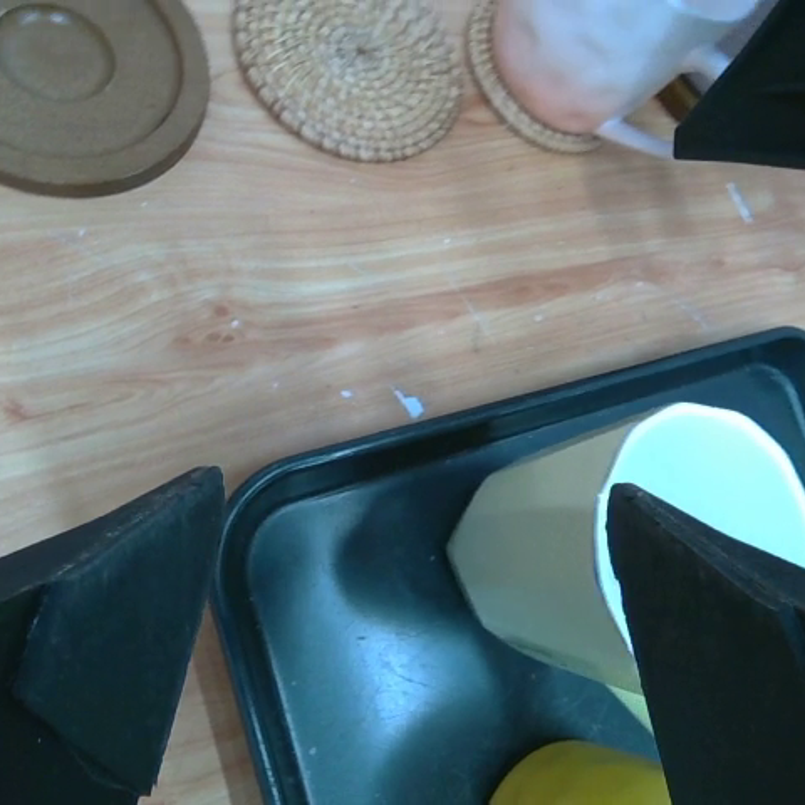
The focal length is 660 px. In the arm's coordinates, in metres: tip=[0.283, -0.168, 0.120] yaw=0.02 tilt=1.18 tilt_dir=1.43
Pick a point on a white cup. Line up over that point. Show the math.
White cup: at (579, 62)
Going straight down, the gripper lands at: (308, 529)
Offset right in the picture ~ 0.094 m
Offset up in the picture ~ 0.205 m
Picture right, in the arm's axes = (cos(yaw), sin(yaw)) = (cos(0.02), sin(0.02)) = (1.000, 0.020)
Picture up, in the arm's axes = (-sin(yaw), cos(yaw)) = (-0.020, 1.000)
Move = offset right * picture right + offset up * picture up = 0.094 * (1.000, 0.020) + 0.205 * (-0.020, 1.000) = (0.090, 0.207) m
Target = tip + move = (0.283, -0.168) + (0.090, 0.207) = (0.373, 0.039) m
Length of the move = sqrt(0.090**2 + 0.207**2) = 0.226 m
Already lined up (within 0.02 m)? 0.226 >= 0.02, so no
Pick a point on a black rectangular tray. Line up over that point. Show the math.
Black rectangular tray: at (378, 695)
Going straight down, the gripper lands at: (308, 529)
Offset right in the picture ~ 0.031 m
Offset up in the picture ~ -0.060 m
Picture right, in the arm's axes = (cos(yaw), sin(yaw)) = (cos(0.02), sin(0.02)) = (1.000, 0.020)
Picture up, in the arm's axes = (-sin(yaw), cos(yaw)) = (-0.020, 1.000)
Move = offset right * picture right + offset up * picture up = 0.031 * (1.000, 0.020) + (-0.060) * (-0.020, 1.000) = (0.032, -0.059) m
Target = tip + move = (0.283, -0.168) + (0.032, -0.059) = (0.315, -0.227) m
Length of the move = sqrt(0.032**2 + (-0.059)**2) = 0.067 m
Already lined up (within 0.02 m)? 0.067 >= 0.02, so no
